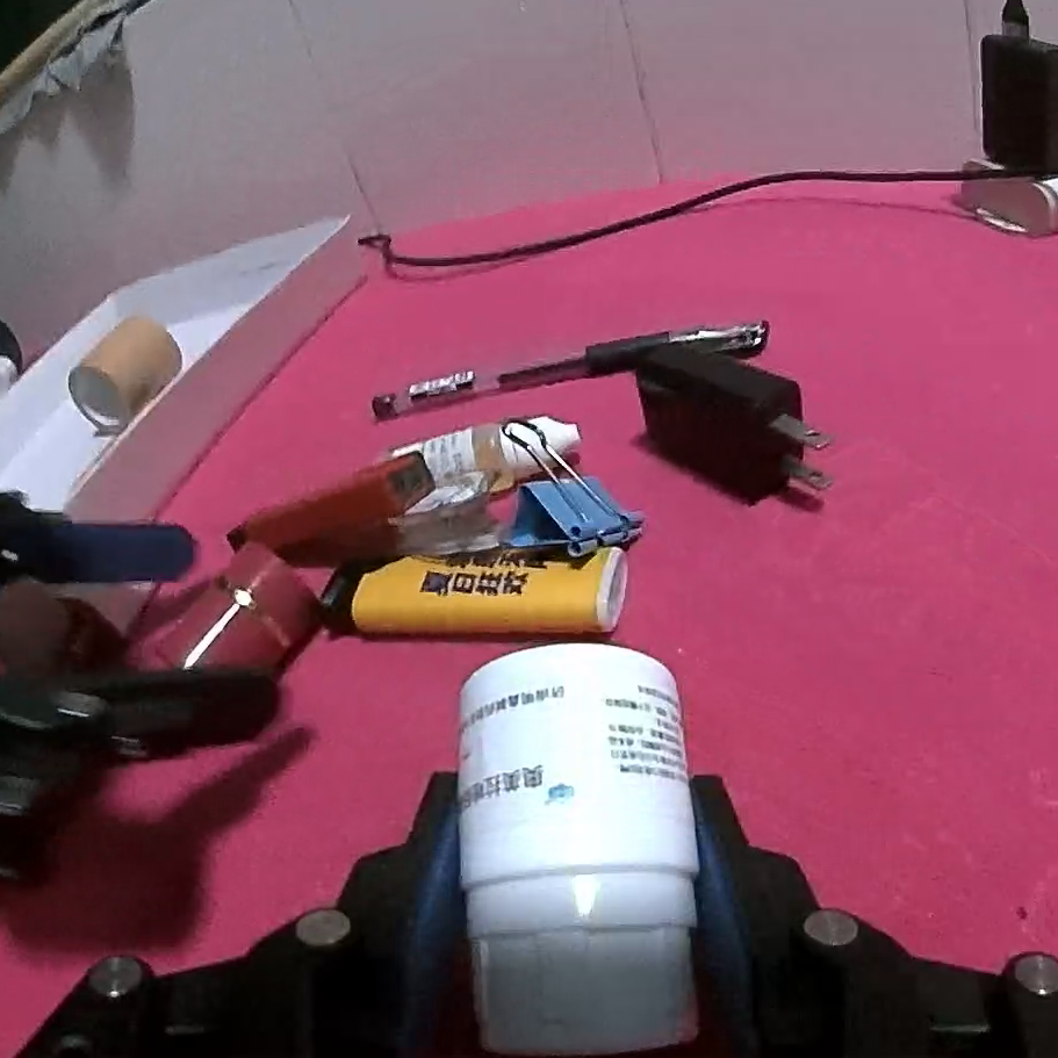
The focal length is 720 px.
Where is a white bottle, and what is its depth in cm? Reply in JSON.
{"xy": [580, 850], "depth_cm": 9.1}
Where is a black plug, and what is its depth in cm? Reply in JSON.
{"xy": [721, 416], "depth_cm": 17.0}
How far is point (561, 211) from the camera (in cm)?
37.6
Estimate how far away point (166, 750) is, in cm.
12.4
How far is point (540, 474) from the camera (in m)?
0.203
